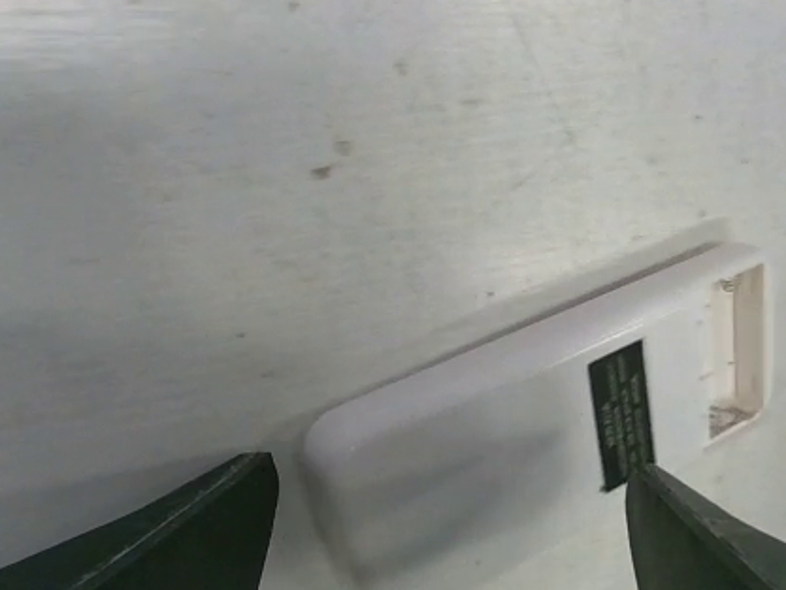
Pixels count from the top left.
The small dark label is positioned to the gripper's right.
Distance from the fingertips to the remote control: 18 mm.
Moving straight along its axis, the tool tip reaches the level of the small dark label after 28 mm.
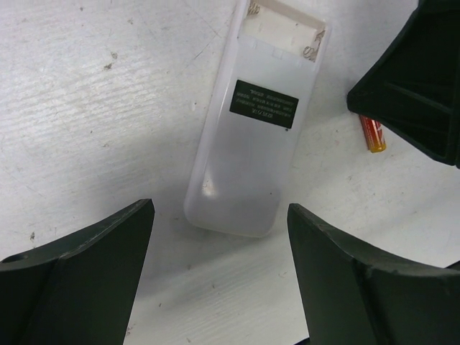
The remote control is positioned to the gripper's right.
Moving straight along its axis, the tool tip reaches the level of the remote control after 32 mm.
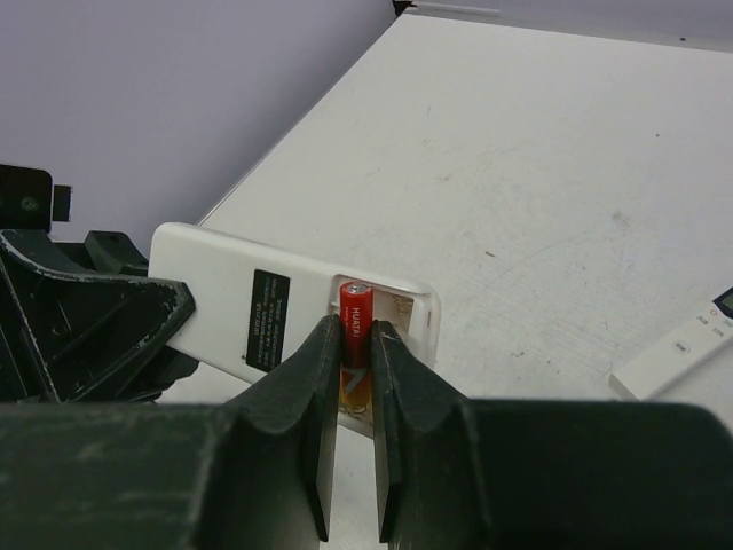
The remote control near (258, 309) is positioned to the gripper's left.
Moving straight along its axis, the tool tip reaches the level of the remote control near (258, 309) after 19 mm.
